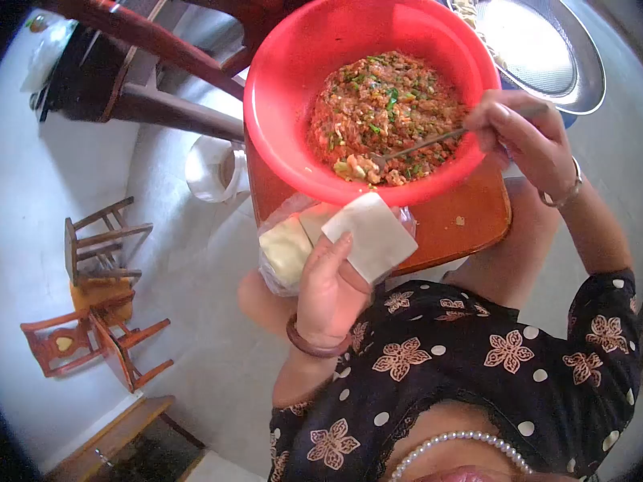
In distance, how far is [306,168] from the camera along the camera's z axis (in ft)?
1.013

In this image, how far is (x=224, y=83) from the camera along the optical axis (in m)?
0.359

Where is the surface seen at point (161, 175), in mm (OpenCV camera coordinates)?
(-862, -341, 1093)

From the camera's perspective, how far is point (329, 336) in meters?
0.246

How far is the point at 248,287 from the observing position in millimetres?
448

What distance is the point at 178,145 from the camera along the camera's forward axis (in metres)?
1.020

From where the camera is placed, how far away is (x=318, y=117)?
322 mm

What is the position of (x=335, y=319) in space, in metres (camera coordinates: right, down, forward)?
(0.014, 0.082, 0.248)

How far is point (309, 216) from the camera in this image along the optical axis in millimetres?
307

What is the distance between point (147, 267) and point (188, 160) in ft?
3.119

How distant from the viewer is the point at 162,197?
1.111 meters

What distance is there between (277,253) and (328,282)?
117 mm

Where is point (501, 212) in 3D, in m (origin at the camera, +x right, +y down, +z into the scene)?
(0.282, -0.045, 0.313)

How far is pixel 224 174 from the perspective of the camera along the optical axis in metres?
0.916
